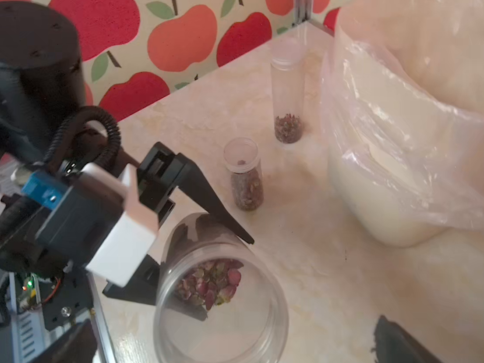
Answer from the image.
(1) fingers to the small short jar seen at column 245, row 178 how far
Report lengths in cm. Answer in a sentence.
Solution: The gap from the gripper tips to the small short jar seen at column 245, row 178 is around 34.7cm.
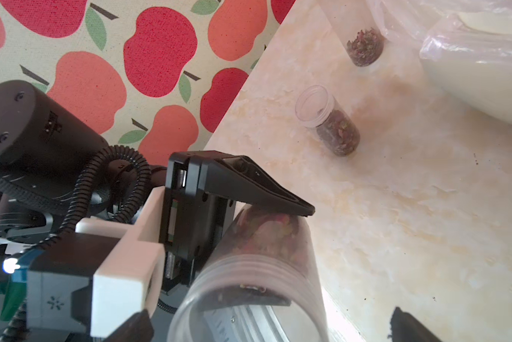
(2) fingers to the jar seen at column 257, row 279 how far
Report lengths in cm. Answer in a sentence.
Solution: The gap from the gripper tips to the jar seen at column 257, row 279 is around 1.8cm.
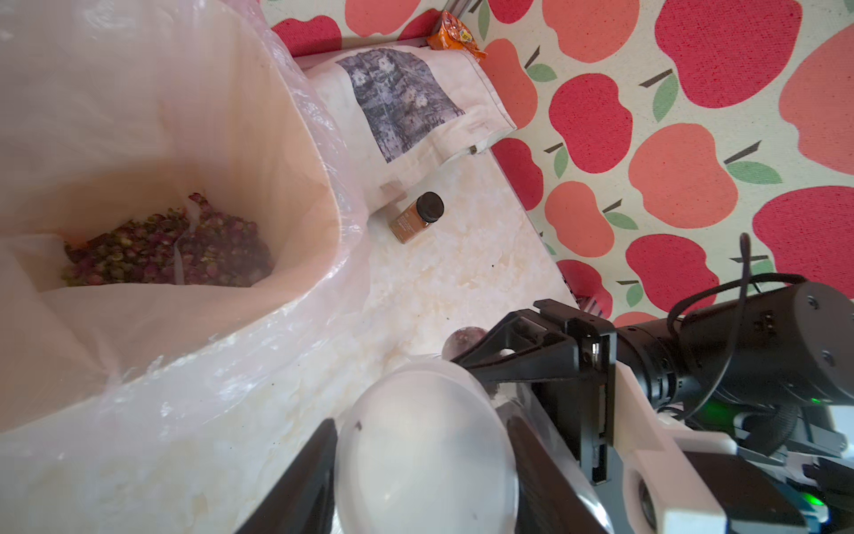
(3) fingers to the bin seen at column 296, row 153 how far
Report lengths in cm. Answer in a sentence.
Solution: The gap from the gripper tips to the bin seen at column 296, row 153 is around 19.1cm.
